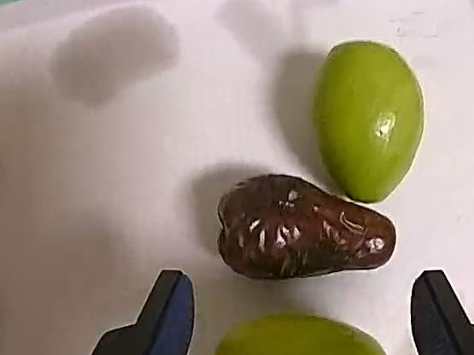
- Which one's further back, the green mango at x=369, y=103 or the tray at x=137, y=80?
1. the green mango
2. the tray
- 2.
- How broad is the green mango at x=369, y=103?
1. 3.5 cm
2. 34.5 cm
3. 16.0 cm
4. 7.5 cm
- 1.
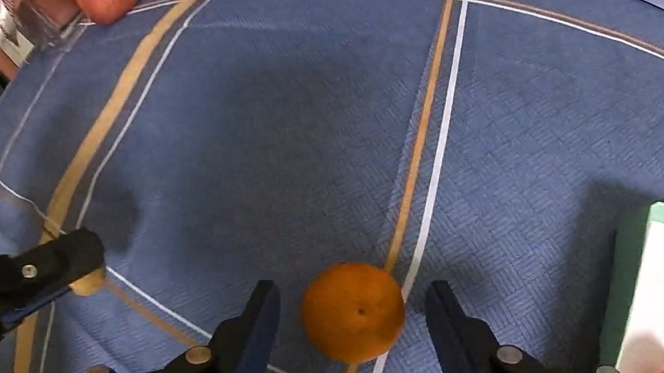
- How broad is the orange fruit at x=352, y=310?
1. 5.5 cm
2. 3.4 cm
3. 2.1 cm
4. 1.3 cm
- 2.
